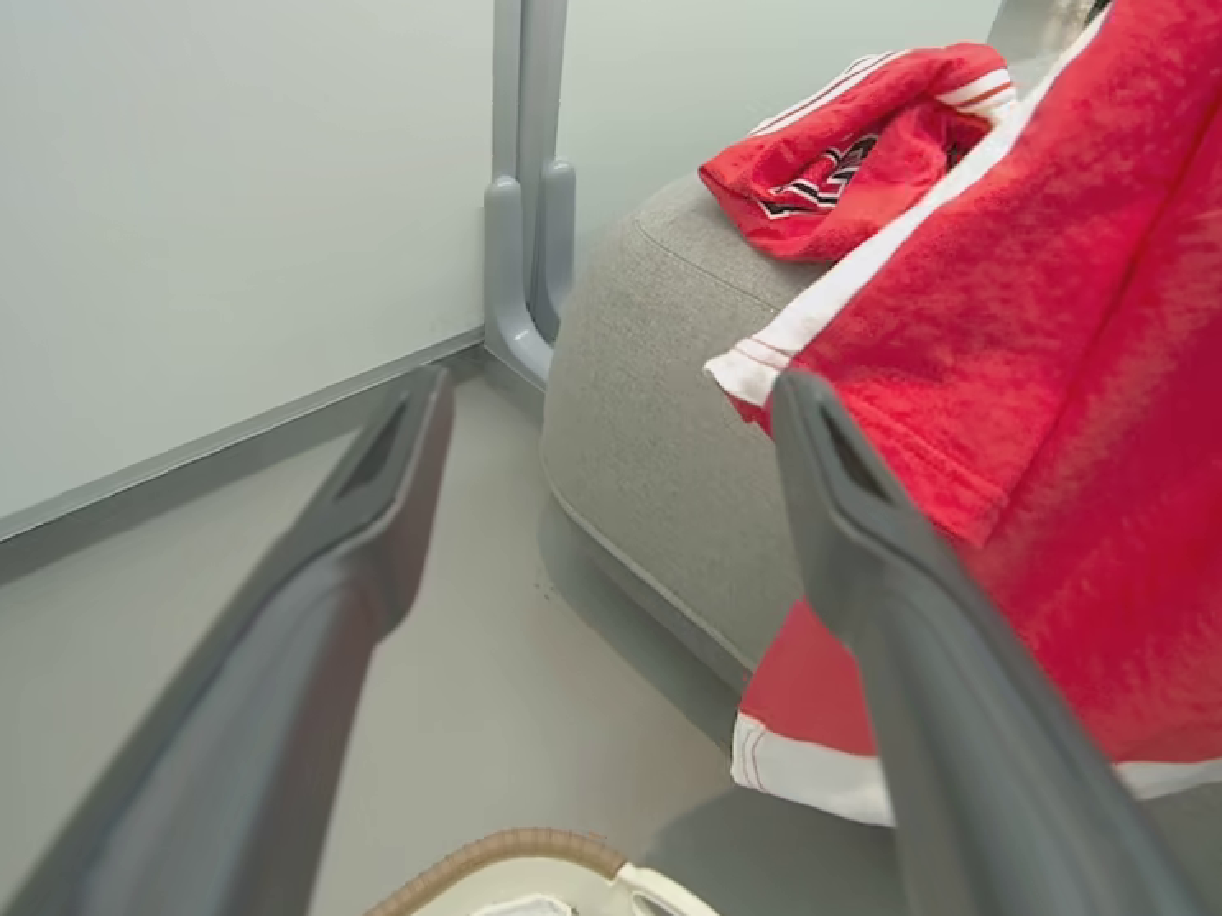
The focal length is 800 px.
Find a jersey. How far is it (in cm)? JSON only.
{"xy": [854, 138], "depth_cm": 44.8}
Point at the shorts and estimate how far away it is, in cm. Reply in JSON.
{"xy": [1196, 397], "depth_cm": 21.3}
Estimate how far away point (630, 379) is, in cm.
50.3
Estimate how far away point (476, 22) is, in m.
0.660
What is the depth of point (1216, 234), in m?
0.198
